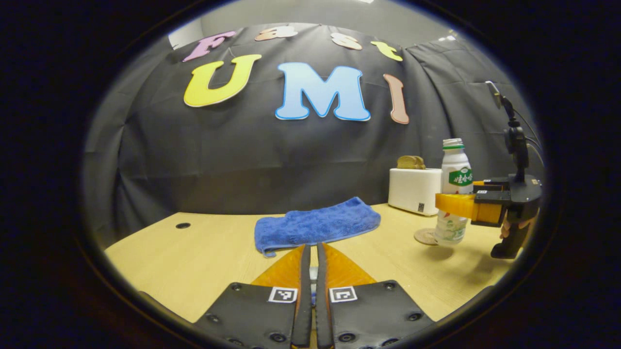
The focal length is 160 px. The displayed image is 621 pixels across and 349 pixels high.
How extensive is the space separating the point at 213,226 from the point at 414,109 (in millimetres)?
1050

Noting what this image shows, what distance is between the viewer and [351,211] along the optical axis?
45.5cm

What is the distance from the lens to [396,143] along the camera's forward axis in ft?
1.903

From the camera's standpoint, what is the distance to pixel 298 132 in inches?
20.28

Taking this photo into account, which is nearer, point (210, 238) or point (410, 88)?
point (210, 238)

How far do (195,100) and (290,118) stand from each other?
0.420m

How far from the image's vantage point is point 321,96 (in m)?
0.510

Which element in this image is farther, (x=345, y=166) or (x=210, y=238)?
(x=345, y=166)

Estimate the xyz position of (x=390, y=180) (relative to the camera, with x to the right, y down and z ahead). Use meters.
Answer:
(0.322, 0.021, 0.555)

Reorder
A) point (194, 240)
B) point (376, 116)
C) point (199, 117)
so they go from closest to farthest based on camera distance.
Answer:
point (194, 240) → point (199, 117) → point (376, 116)

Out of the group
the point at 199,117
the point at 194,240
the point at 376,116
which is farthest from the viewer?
the point at 376,116

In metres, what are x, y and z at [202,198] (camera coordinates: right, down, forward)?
(-0.432, 0.102, 0.499)

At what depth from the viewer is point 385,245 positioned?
288 mm

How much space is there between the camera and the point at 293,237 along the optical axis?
0.328m

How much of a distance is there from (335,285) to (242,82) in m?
0.687

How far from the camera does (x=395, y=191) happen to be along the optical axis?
0.531 meters

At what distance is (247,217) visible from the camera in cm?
51.3

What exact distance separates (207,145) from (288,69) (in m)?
0.471

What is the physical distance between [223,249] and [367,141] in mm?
614

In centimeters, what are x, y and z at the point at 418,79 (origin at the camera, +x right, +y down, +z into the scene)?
(65.3, -66.4, 56.5)

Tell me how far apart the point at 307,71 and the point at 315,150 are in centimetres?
38.7

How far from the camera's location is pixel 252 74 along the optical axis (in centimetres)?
46.6
